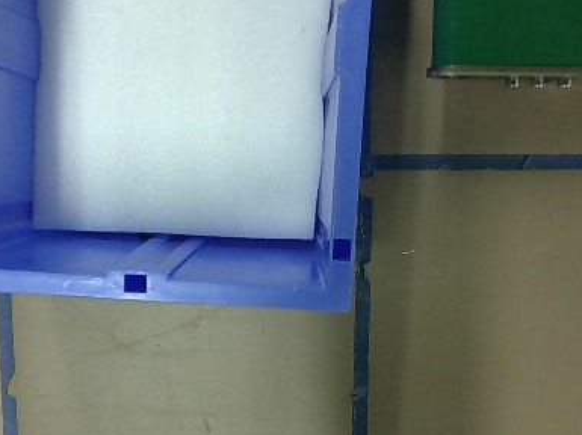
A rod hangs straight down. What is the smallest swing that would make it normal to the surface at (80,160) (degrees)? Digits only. 2
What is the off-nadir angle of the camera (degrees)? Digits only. 5
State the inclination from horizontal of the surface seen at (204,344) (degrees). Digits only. 0
